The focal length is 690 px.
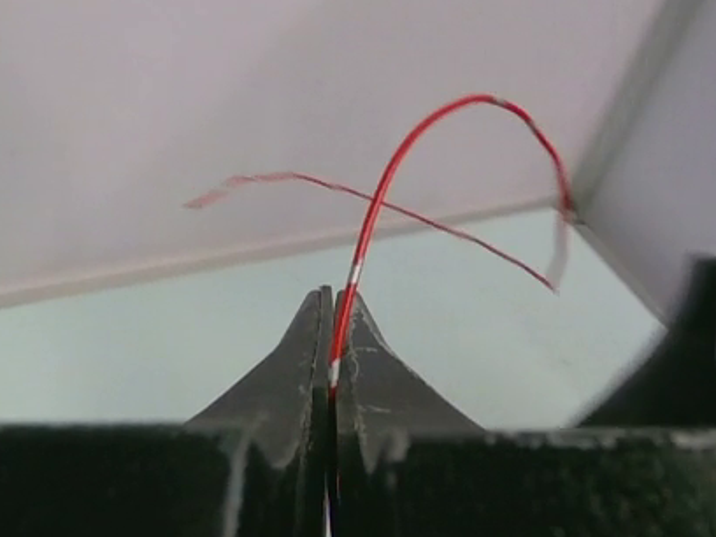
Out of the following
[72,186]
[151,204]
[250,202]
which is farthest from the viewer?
[250,202]

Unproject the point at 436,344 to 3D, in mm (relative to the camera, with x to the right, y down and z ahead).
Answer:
(88, 86, 791)

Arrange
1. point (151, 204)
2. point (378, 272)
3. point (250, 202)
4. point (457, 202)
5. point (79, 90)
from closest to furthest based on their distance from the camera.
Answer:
1. point (79, 90)
2. point (151, 204)
3. point (250, 202)
4. point (378, 272)
5. point (457, 202)

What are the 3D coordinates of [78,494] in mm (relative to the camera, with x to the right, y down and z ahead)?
(-13, 11, 33)

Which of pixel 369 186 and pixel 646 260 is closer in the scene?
pixel 369 186

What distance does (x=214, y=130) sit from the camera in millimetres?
691

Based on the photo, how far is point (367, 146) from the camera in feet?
2.629

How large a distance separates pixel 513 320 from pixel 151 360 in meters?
0.426

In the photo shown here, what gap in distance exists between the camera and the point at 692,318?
0.299 metres

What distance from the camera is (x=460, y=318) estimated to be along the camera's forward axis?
82.8 centimetres

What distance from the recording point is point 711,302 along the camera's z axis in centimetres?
29.8

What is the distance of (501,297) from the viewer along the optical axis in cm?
86.8

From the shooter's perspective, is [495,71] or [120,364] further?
[495,71]

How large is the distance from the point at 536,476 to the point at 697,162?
95.5cm

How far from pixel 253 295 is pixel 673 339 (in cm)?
54.7

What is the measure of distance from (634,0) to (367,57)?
361 mm

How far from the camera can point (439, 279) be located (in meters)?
0.868

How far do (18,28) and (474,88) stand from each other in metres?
0.498

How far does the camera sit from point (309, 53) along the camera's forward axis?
0.673 m

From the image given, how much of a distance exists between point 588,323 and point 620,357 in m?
0.055

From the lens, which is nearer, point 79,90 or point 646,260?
point 79,90

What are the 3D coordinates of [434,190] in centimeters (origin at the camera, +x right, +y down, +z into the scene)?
(10.2, -10.5, 91.7)

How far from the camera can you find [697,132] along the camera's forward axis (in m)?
0.867
